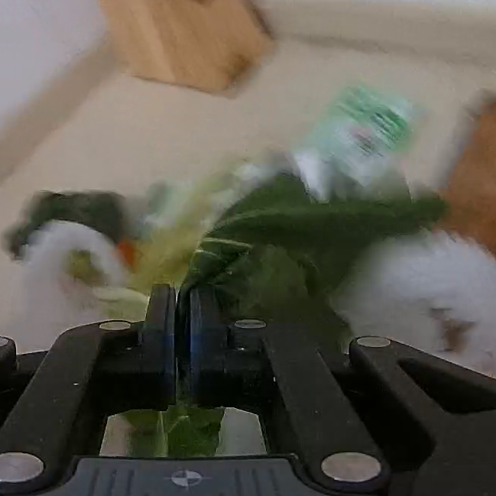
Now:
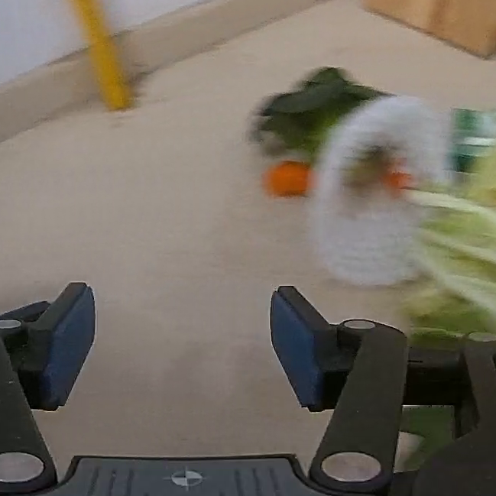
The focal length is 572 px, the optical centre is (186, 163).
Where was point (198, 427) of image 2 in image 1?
out of view
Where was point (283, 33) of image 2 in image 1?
[67, 131]
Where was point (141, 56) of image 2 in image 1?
out of view
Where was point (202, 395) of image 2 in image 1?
out of view
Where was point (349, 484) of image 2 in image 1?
on the gripper
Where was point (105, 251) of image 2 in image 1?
out of view
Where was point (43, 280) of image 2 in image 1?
out of view
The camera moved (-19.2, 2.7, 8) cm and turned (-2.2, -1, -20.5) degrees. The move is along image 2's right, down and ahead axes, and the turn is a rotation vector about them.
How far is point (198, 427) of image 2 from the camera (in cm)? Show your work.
Match in image 1: out of view, so can't triangulate
Estimated depth ~ 24.5 cm
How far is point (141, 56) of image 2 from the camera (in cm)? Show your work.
Match in image 1: out of view, so can't triangulate
Estimated depth ~ 51.0 cm
